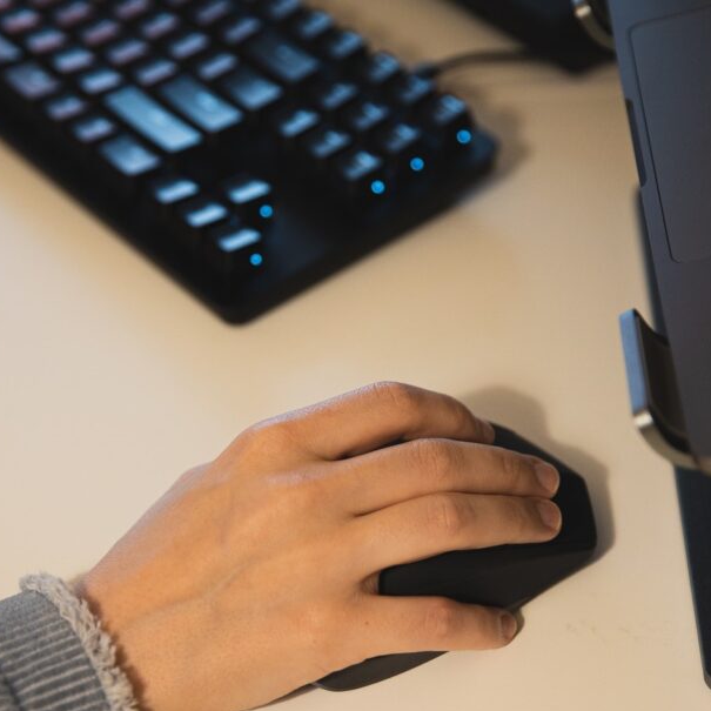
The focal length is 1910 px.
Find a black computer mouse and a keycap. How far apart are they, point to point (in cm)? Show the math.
Black computer mouse: pixel (488, 569), depth ~ 69.0 cm
Keycap: pixel (152, 120), depth ~ 85.2 cm
Gap across the image ~ 22.9 cm
Depth gap = 85.2 - 69.0 = 16.2 cm
Straight-line distance = sqrt(gap across the image**2 + depth gap**2) = sqrt(22.9**2 + 16.2**2) = 28.1 cm
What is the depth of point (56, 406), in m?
0.783
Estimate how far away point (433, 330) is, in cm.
80.6
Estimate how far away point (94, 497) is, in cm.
75.1
